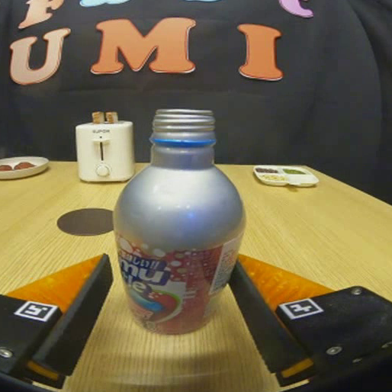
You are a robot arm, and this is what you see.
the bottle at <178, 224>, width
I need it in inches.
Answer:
2.5 in.
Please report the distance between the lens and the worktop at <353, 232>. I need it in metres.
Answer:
0.282 m.
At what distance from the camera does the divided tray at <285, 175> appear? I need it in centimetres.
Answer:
58.4 cm.
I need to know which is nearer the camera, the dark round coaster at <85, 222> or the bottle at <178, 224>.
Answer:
The bottle.
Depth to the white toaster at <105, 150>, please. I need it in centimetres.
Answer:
56.8 cm.
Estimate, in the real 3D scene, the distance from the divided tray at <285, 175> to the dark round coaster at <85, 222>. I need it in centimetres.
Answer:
49.9 cm.
